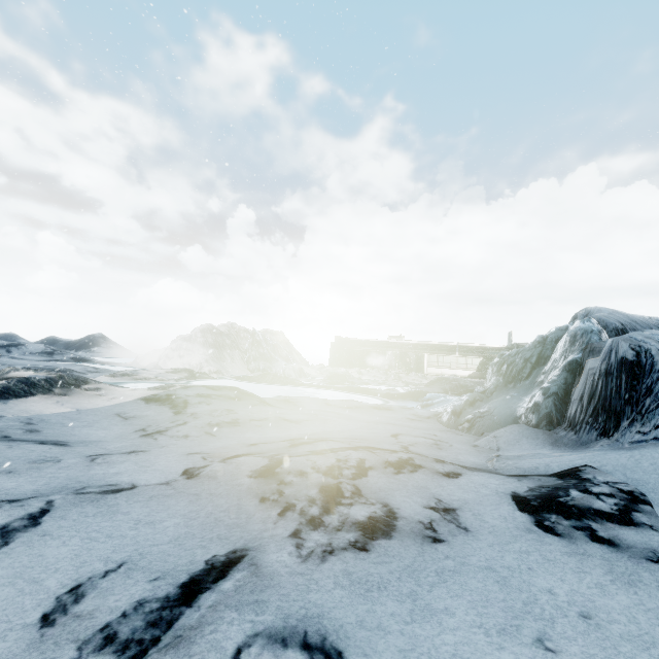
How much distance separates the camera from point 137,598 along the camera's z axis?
9.02 feet

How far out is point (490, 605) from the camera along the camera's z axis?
2.95 meters

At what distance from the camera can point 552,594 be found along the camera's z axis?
3.10m

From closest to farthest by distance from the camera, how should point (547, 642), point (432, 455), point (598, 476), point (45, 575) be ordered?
point (547, 642) < point (45, 575) < point (598, 476) < point (432, 455)

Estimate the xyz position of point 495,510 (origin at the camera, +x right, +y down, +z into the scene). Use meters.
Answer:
(2.31, 2.52, 4.59)

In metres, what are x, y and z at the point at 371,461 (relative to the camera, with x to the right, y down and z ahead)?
(0.72, 2.30, 5.73)

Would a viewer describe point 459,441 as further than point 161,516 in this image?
Yes

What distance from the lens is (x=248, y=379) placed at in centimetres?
2700

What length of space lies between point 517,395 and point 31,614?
41.4 ft

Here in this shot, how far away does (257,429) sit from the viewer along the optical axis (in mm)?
9773

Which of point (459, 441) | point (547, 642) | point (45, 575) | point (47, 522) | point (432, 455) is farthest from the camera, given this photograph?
point (459, 441)

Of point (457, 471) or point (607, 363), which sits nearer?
point (457, 471)

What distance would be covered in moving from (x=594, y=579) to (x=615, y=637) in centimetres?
78

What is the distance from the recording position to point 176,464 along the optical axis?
19.3 feet

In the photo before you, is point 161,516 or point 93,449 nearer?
point 161,516

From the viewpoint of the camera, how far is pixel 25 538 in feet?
11.5

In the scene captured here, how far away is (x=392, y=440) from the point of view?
895 centimetres

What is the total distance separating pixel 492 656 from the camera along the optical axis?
8.03ft

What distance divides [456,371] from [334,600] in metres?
44.3

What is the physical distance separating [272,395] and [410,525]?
17.1 m

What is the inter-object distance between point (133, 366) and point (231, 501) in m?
35.2

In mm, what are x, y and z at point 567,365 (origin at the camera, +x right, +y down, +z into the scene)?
(7070, 1054, 9773)

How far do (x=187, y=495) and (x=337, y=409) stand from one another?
10.4 m
